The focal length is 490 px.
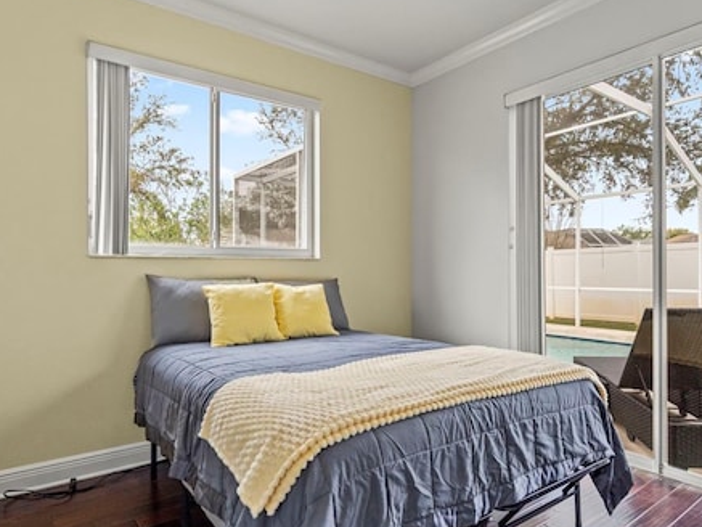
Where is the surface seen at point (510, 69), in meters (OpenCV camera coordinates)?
(1.15, -1.39, 3.48)

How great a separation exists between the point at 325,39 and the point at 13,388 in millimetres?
2987

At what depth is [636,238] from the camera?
9.21 feet

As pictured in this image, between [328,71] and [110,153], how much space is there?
176cm

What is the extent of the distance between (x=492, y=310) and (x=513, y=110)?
4.82 feet

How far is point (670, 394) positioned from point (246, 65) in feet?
11.1

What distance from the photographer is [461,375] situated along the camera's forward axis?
1869mm

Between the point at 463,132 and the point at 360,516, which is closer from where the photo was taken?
the point at 360,516

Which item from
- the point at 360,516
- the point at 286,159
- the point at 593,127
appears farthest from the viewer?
the point at 286,159

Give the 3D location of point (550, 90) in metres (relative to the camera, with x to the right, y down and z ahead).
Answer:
(1.32, -1.14, 3.19)

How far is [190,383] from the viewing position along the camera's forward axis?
81.5 inches

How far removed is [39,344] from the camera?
276 cm

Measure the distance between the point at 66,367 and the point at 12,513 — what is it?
0.73 metres

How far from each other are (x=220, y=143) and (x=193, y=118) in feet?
0.76

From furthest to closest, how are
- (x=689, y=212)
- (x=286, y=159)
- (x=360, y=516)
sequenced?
1. (x=286, y=159)
2. (x=689, y=212)
3. (x=360, y=516)

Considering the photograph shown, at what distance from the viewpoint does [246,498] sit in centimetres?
135

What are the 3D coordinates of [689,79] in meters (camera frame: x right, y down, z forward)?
(1.86, -1.01, 2.60)

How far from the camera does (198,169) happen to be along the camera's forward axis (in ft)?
11.1

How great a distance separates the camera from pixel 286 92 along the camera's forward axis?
12.0 ft

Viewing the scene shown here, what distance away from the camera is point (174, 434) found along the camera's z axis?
210 centimetres

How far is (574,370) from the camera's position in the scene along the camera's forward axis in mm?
2030

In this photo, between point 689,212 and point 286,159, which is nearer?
point 689,212
